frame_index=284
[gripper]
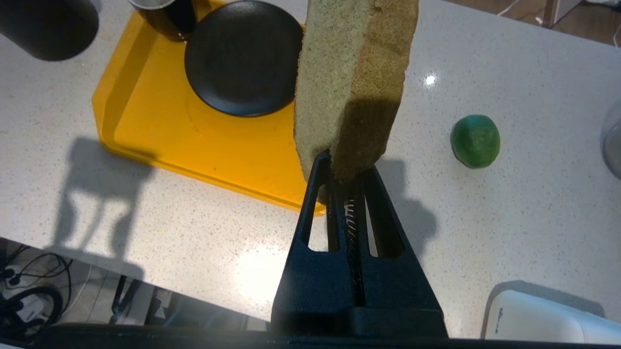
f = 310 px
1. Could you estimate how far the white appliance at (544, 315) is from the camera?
I'd estimate 38.8 cm.
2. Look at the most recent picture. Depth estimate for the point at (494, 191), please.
Approximately 47.4 cm.
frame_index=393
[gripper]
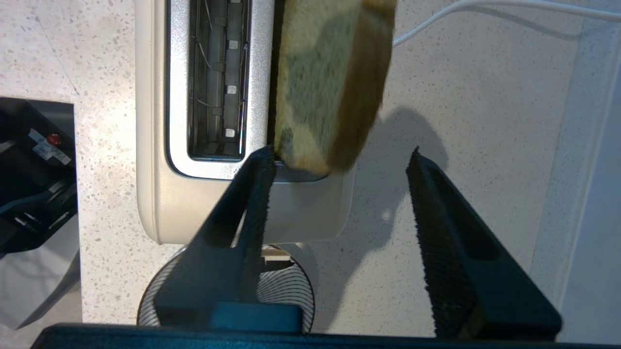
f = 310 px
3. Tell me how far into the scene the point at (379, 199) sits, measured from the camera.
The depth is 38.6 cm.
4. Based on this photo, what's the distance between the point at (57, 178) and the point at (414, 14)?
Best guess: 97.5 cm.
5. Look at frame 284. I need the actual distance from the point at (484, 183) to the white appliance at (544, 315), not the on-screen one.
Approximately 18.7 cm.
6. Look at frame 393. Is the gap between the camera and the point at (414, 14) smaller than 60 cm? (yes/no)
Yes
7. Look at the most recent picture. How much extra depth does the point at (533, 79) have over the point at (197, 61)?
About 25.8 cm.
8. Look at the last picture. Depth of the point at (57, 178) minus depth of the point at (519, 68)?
The point at (57, 178) is 45.6 cm farther back.
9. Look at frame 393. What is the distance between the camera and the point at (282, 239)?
16.4 cm from the camera.
